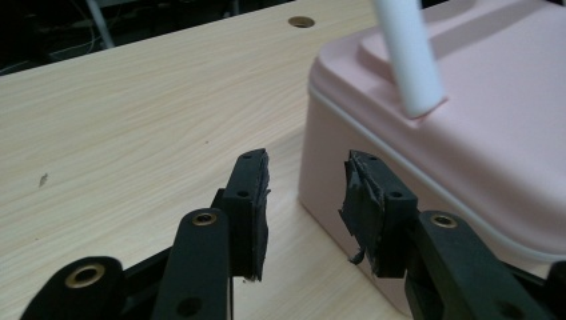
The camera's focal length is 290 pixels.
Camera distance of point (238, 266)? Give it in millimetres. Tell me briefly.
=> Around 80 millimetres.
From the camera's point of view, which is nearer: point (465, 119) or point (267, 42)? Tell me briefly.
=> Point (465, 119), I think.
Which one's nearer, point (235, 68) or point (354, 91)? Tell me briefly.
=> The nearer one is point (354, 91).
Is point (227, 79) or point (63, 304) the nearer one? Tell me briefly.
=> Closer: point (63, 304)
